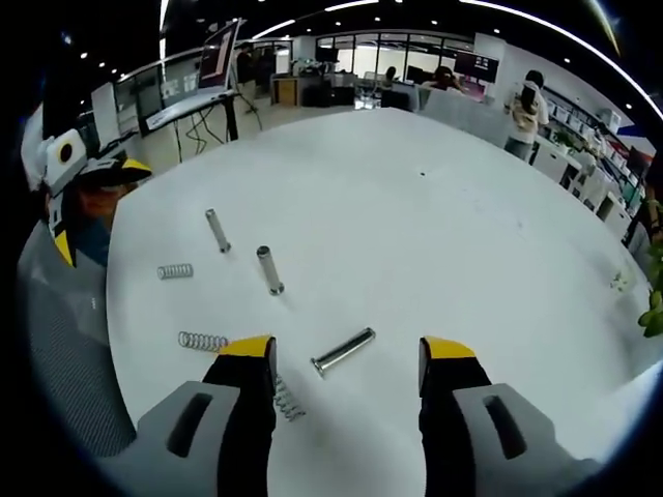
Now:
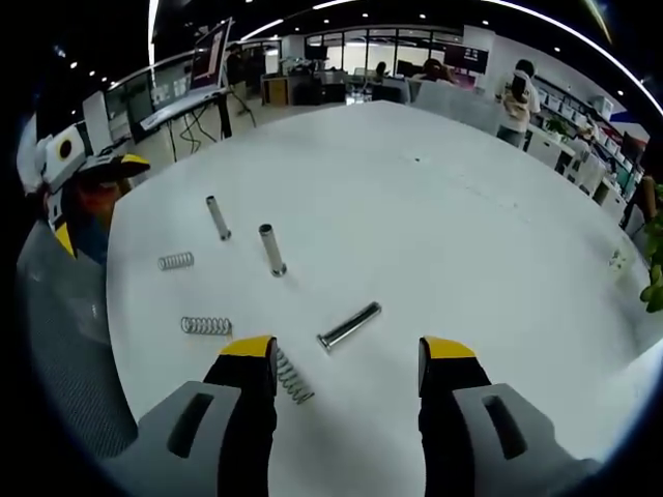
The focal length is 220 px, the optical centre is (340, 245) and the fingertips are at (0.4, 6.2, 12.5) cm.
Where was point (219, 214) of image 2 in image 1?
[218, 227]
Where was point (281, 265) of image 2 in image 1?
[278, 284]
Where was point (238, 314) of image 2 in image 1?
[235, 331]
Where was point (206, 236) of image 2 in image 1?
[206, 247]
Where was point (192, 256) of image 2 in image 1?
[191, 268]
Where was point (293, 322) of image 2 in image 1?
[289, 342]
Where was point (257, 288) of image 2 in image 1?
[254, 305]
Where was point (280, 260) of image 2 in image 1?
[277, 280]
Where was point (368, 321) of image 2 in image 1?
[361, 347]
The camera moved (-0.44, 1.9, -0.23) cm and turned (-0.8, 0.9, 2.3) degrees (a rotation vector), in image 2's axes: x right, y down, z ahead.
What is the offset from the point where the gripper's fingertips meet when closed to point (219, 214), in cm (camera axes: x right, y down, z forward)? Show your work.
Match in image 1: (218, 227)
Lens distortion: too large to triangulate
Estimated depth ≈ 22.4 cm
Right of the camera ≈ -13.9 cm
Down from the camera ≈ -3.5 cm
From the fingertips = (right, down, depth) - fingertips = (-13.9, -3.5, 22.4) - (0.4, 6.2, 12.5) = (-14.3, -9.7, 9.9) cm
Between the fingers? no
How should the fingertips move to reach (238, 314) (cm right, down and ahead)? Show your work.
Match in image 1: (235, 331)
Lens distortion: too large to triangulate
Estimated depth ≈ 18.2 cm
Right of the camera ≈ -9.4 cm
Down from the camera ≈ 6.4 cm
From the fingertips = (right, down, depth) - fingertips = (-9.4, 6.4, 18.2) - (0.4, 6.2, 12.5) = (-9.8, 0.2, 5.7) cm
Between the fingers? no
